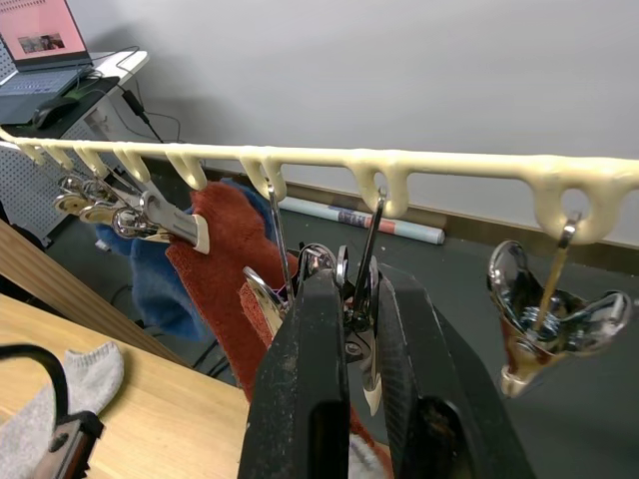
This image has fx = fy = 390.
Question: Say the depth of the spot at column 33, row 455. Answer in a sentence.
Answer: I'd say 36.5 cm.

Question: At what distance from the camera does the clip at column 364, row 330 appear? Tell me briefly.
Answer: Roughly 10.0 cm from the viewpoint.

Question: What's the distance from my viewpoint to the spot at column 373, row 321? Tell me briefly.
Answer: Looks like 9.7 cm.

Question: Who's closer to the camera, the spot at column 73, row 298 or the spot at column 265, row 369? Answer in a sentence.
Answer: The spot at column 265, row 369 is the nearer one.

Question: what depth is the spot at column 71, row 363 at
Tell me briefly.
Answer: About 42.1 cm.

Question: Guess how far the spot at column 58, row 266 is from the lens. Answer in a sentence.
Answer: I'd estimate 55.3 cm.

Question: Can you estimate how far the spot at column 58, row 266 is from the clip at column 364, row 330? Tell me briefly.
Answer: Just about 59.4 cm.

Question: Quick check: how far is the spot at column 71, row 363 from the spot at column 265, row 369? Tell me briefly.
Answer: Approximately 45.3 cm.

